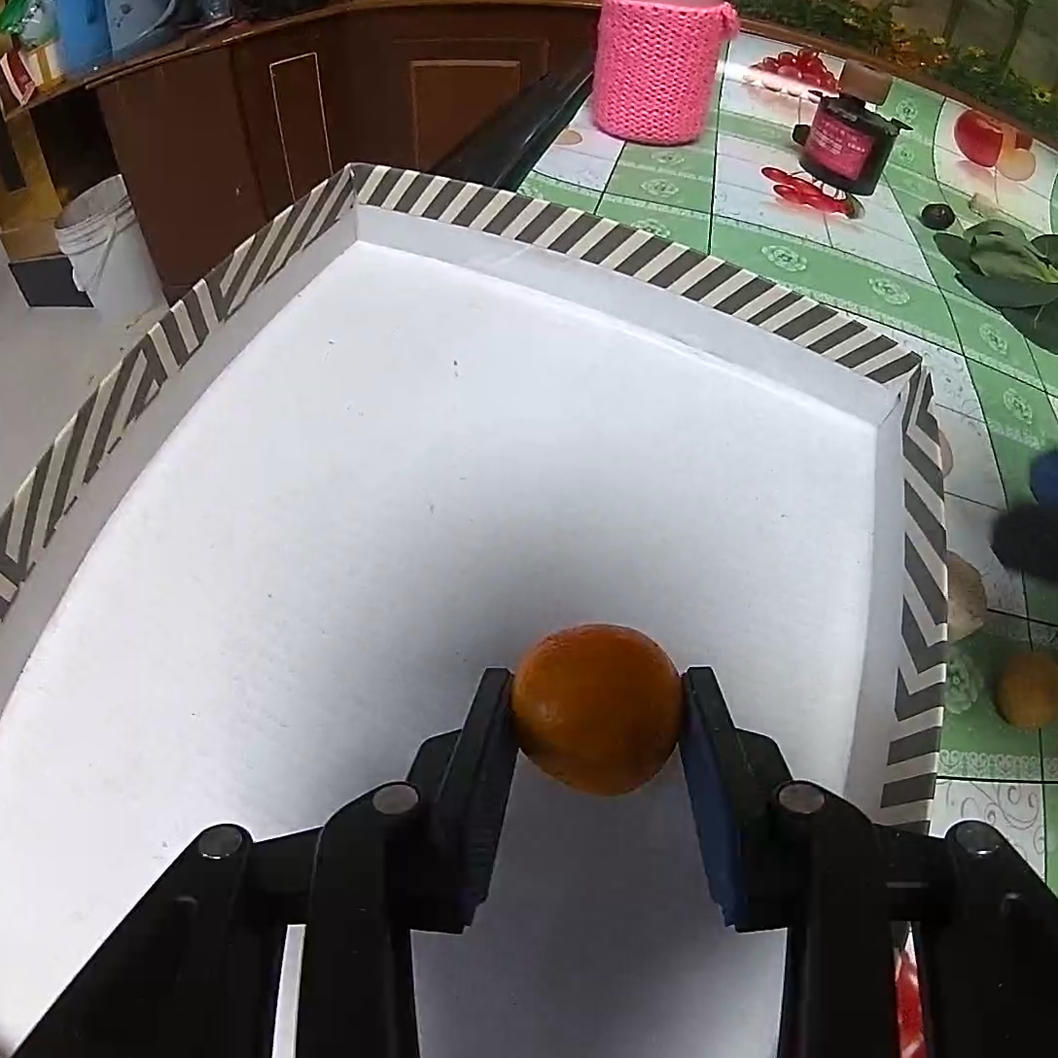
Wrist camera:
Between the orange and the white tray, which is nearer the lens? The orange.
Is the orange small enough across to fit a 70 mm opening? (yes/no) Yes.
please estimate depth for the desk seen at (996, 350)
I need it in millimeters. 259 mm.
If you stretched a string from the orange seen at (597, 707) straight to the desk, how long would it be (millimeters)? 294 mm.
